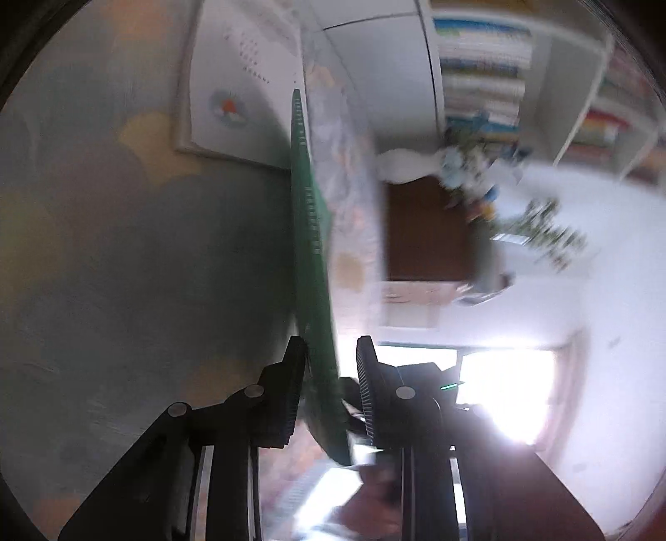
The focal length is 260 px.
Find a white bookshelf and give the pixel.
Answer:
(479,63)

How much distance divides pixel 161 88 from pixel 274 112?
0.12 metres

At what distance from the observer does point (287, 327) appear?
0.21 meters

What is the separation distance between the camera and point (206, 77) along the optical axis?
109 millimetres

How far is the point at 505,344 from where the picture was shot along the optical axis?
1.68m

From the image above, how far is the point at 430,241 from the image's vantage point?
0.67m

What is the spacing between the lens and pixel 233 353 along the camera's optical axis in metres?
0.15

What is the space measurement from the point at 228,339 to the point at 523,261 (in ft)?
7.11

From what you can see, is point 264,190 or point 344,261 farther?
point 344,261

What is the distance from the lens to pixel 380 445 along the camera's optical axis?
66mm

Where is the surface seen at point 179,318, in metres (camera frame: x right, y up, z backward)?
(-0.078, -0.021, -0.114)

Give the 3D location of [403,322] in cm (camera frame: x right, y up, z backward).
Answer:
(57.8, -36.1, -196.4)

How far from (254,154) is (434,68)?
45.8 centimetres

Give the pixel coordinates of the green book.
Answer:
(312,233)

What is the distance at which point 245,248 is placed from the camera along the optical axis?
163 millimetres

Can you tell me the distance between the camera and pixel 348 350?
0.37 meters

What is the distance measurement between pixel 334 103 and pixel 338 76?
9.3 cm

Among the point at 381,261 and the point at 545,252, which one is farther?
the point at 545,252

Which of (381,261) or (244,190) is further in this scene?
(381,261)
